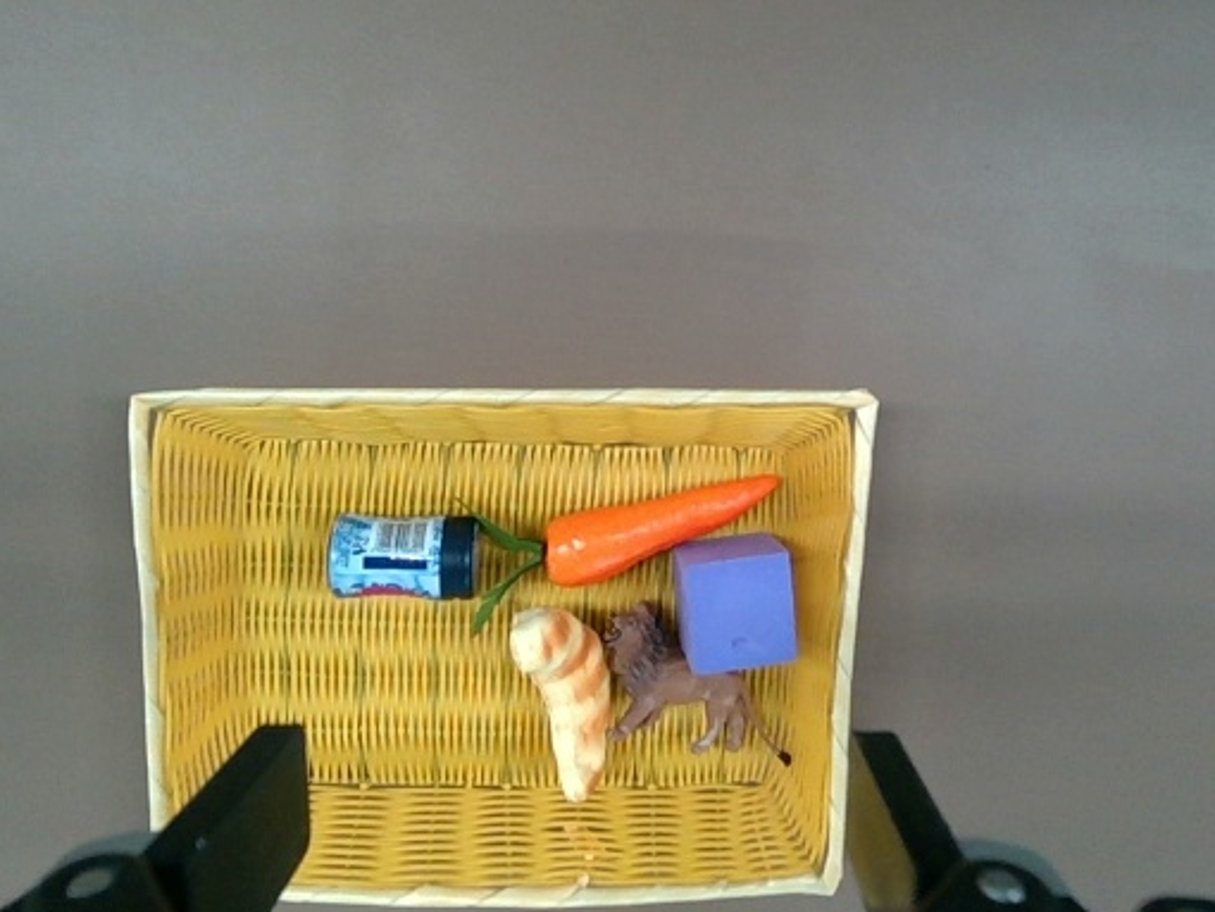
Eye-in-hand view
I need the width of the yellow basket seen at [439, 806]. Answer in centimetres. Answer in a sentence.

Measured across, the yellow basket seen at [439, 806] comes to 37.8 centimetres.

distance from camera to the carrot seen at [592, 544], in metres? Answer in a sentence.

The carrot seen at [592, 544] sits 0.517 metres from the camera.

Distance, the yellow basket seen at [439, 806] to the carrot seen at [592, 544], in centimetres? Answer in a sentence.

The vector from the yellow basket seen at [439, 806] to the carrot seen at [592, 544] has a length of 19.4 centimetres.

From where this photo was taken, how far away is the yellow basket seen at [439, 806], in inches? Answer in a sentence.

The yellow basket seen at [439, 806] lies at roughly 21.9 inches from the camera.

